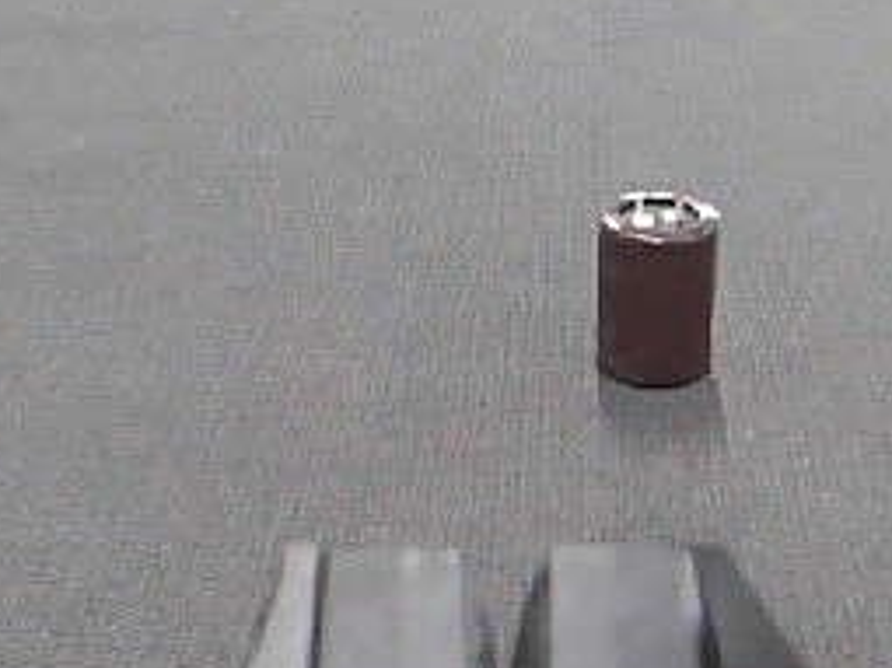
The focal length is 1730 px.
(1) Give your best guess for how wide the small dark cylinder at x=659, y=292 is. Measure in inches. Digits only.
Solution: 1.1
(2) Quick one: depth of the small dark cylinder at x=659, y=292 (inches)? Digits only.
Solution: 16.4
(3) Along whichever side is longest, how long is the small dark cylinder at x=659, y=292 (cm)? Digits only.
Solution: 4.8
